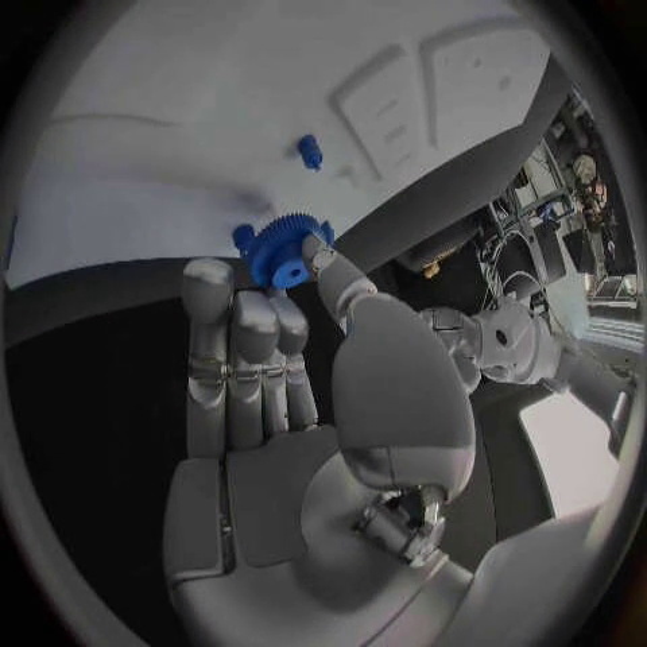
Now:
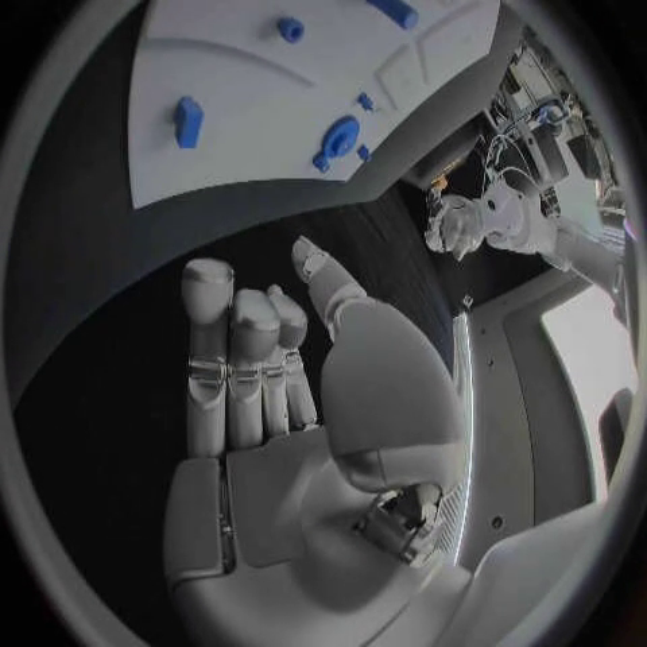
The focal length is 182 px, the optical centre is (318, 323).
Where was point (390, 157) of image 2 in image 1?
[374, 239]
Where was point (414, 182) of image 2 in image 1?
[406, 264]
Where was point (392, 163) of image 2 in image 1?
[378, 246]
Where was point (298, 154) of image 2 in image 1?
[201, 226]
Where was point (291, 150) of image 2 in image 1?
[185, 221]
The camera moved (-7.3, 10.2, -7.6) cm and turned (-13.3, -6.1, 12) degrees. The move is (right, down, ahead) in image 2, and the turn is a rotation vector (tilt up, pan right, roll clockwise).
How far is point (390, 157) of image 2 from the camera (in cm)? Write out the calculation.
In image 1: (374, 239)
Lens distortion: too large to triangulate
Depth by eye: about 37.4 cm
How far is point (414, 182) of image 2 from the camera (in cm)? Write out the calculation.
In image 1: (406, 264)
Lens distortion: too large to triangulate
Depth by eye: about 108.8 cm
